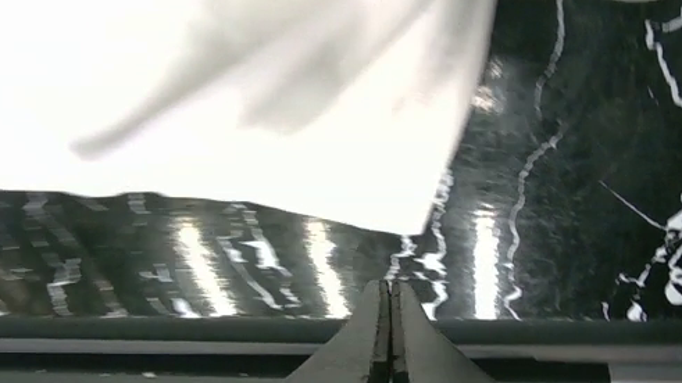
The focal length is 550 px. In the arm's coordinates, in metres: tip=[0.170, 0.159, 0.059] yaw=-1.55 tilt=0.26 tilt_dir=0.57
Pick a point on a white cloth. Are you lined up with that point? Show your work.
White cloth: at (260, 45)
Where the gripper would land: (411, 198)
Offset right in the image ~ -0.044 m
Offset up in the image ~ 0.053 m
Image right, in the arm's axes = (cos(yaw), sin(yaw)) = (cos(-1.55), sin(-1.55)) = (0.021, -1.000)
Image up, in the arm's axes = (-sin(yaw), cos(yaw)) = (1.000, 0.021)
Move = offset right * image right + offset up * image up = -0.044 * (0.021, -1.000) + 0.053 * (1.000, 0.021) = (0.052, 0.045) m
New position = tip + move = (0.170, 0.159) + (0.052, 0.045) = (0.222, 0.204) m
Length of the move = sqrt(0.052**2 + 0.045**2) = 0.069 m
Lined up (within 0.02 m)? 0.069 >= 0.02, so no
